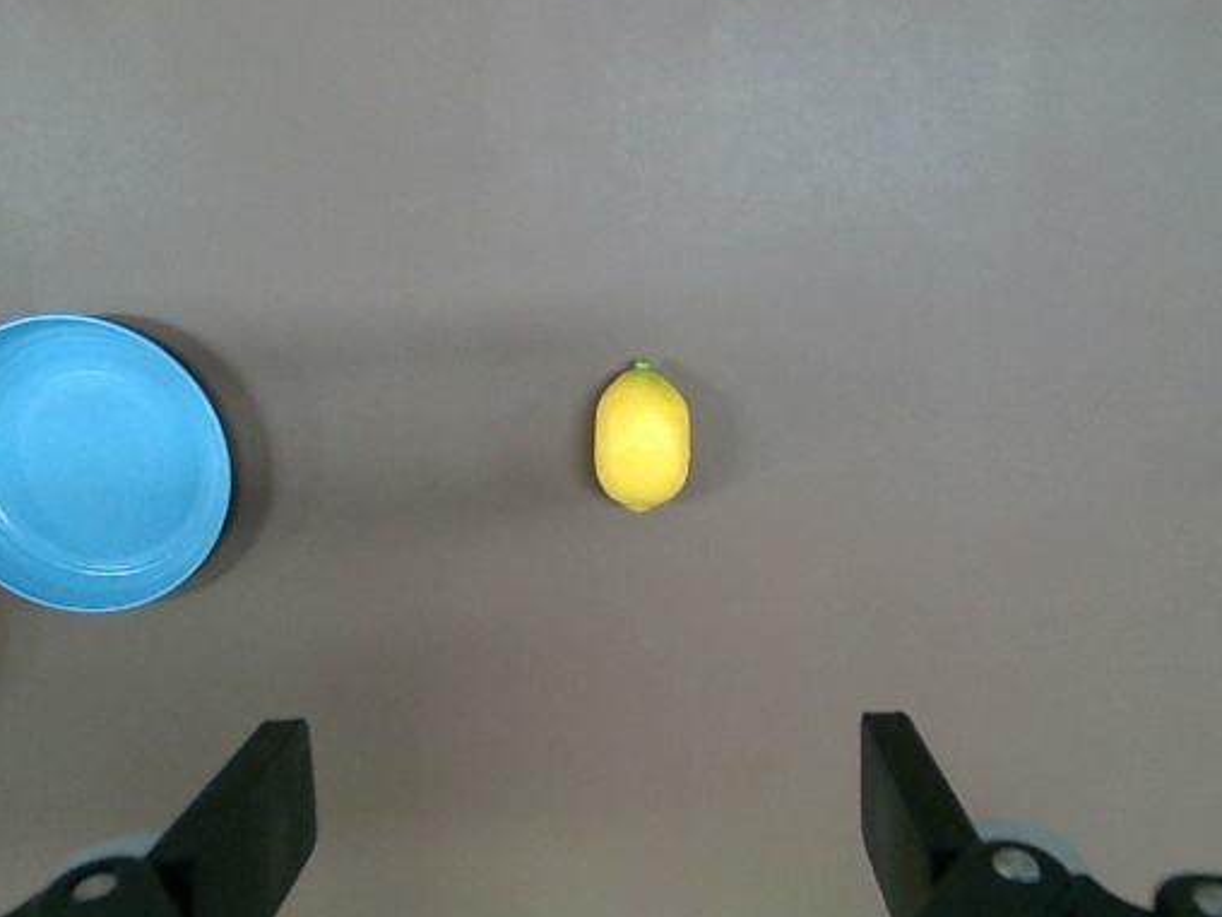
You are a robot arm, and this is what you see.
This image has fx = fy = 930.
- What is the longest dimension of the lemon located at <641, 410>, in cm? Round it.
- 9 centimeters
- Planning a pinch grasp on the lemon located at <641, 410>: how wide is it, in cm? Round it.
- 6 centimeters
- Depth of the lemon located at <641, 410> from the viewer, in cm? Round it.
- 56 centimeters
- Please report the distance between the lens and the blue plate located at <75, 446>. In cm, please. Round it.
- 62 centimeters
